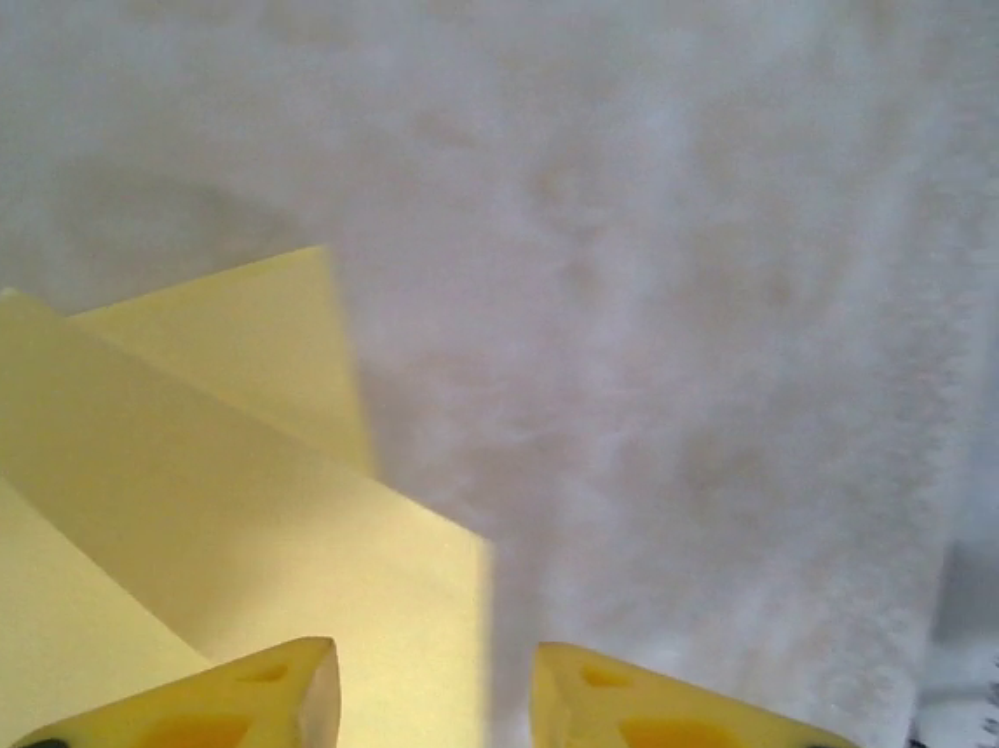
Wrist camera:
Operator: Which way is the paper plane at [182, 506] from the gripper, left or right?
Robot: left
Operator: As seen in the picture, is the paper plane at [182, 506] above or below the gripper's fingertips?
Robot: above
